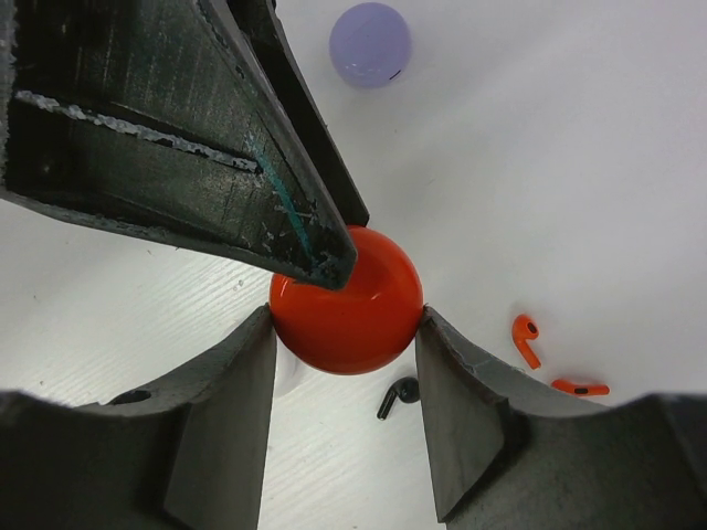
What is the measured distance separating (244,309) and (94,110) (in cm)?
19.1

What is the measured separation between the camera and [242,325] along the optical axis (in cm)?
12.3

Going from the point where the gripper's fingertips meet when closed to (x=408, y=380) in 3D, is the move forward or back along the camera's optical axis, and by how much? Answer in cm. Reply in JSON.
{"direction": "forward", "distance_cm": 10.3}

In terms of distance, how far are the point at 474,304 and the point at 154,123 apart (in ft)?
0.670

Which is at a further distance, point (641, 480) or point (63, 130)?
point (63, 130)

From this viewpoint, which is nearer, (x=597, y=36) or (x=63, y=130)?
(x=63, y=130)

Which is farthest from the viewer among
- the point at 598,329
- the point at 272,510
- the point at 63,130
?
the point at 272,510

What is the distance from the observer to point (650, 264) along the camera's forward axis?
24.2 centimetres

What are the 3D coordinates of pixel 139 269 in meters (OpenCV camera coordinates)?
(-0.143, 0.002, 0.286)

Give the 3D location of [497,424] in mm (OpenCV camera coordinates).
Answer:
(21, 23, 64)

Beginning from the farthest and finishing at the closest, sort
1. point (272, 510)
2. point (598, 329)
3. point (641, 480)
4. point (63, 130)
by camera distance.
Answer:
point (272, 510)
point (598, 329)
point (63, 130)
point (641, 480)

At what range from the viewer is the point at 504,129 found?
25.7cm

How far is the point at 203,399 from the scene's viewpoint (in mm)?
72

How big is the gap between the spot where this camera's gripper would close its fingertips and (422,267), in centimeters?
12.0

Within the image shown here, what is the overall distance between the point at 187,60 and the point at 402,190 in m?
0.185

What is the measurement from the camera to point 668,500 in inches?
1.38

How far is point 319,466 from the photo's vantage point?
0.263m

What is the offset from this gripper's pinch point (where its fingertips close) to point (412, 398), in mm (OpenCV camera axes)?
(36, 60, 100)

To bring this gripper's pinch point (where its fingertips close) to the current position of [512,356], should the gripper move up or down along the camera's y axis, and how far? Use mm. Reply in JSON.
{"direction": "down", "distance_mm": 35}

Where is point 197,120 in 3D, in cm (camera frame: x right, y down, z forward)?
(-3.5, -3.2, 9.6)

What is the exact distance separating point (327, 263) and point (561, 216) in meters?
0.192

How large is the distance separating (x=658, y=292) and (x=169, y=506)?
268 mm

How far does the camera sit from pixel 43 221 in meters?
0.299

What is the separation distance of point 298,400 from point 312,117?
186 millimetres

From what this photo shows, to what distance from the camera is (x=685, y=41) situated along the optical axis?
0.245 metres

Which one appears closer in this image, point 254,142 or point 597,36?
point 254,142

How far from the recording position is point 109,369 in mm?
286
